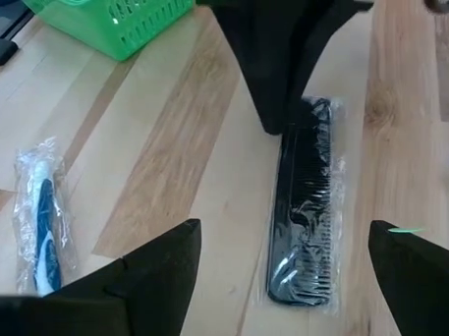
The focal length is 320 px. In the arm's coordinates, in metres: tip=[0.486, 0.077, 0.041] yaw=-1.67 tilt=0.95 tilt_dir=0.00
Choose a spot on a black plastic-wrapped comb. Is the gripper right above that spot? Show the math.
Black plastic-wrapped comb: pixel (305, 200)
Going straight down, the gripper lands at: (291, 276)
Error right in the image ≈ 0.009 m
Error up in the image ≈ 0.040 m
Image right, in the arm's axes = (cos(yaw), sin(yaw)) = (cos(-1.67), sin(-1.67)) = (-0.099, -0.995)
Image up, in the arm's axes = (-sin(yaw), cos(yaw)) = (0.995, -0.099)
Move = error right × image right + error up × image up = 0.009 × (-0.099, -0.995) + 0.040 × (0.995, -0.099) = (0.039, -0.013) m
Target = tip + move = (0.486, 0.077) + (0.039, -0.013) = (0.525, 0.064) m
Length of the move = √(0.039² + (-0.013)²) = 0.041 m
Lined up (within 0.02 m)? 0.041 ≥ 0.02, so no
